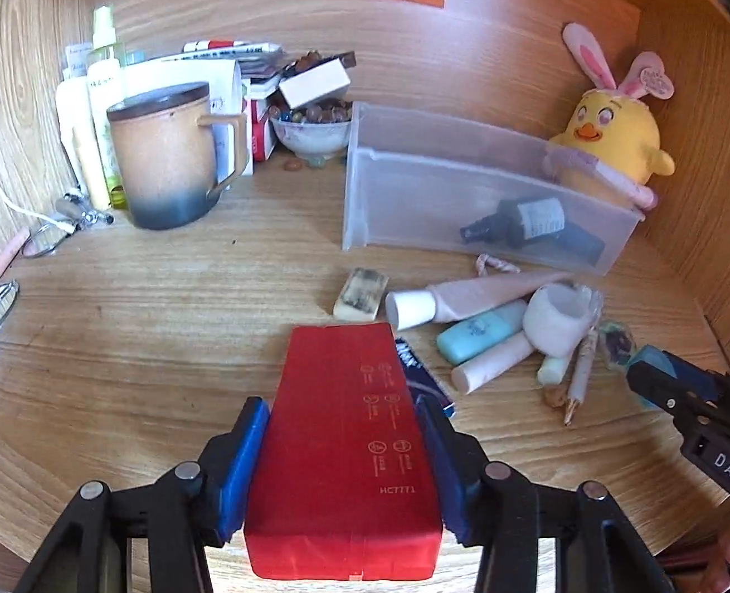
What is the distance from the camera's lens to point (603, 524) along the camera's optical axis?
0.167 feet

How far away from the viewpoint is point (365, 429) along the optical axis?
0.109m

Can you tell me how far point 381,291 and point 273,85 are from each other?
27.3cm

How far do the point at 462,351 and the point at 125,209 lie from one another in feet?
1.098

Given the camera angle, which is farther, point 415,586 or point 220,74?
point 220,74

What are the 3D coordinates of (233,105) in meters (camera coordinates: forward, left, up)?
(0.262, 0.117, 0.179)

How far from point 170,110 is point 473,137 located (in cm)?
29.7

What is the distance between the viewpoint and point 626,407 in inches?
6.57

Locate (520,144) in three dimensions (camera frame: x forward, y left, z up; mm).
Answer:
(335, -178, 176)

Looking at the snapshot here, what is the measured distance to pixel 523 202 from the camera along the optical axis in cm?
22.4

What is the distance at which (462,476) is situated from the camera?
74 mm

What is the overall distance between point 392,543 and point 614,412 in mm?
178

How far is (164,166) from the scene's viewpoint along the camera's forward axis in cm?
21.5

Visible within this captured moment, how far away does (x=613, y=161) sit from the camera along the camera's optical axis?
0.304 m

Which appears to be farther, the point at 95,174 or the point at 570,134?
the point at 570,134

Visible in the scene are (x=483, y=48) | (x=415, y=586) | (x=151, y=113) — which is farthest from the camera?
(x=483, y=48)

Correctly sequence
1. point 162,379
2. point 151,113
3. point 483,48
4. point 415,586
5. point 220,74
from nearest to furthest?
point 415,586 → point 162,379 → point 151,113 → point 220,74 → point 483,48

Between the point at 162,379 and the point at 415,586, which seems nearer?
the point at 415,586

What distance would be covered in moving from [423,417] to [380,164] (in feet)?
0.516

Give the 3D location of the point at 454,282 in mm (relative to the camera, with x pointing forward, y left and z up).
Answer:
(217, -58, 10)

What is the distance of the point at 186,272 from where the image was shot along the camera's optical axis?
0.715ft

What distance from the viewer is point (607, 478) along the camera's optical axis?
13.2 centimetres

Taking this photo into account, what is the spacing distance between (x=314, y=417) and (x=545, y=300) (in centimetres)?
13.7
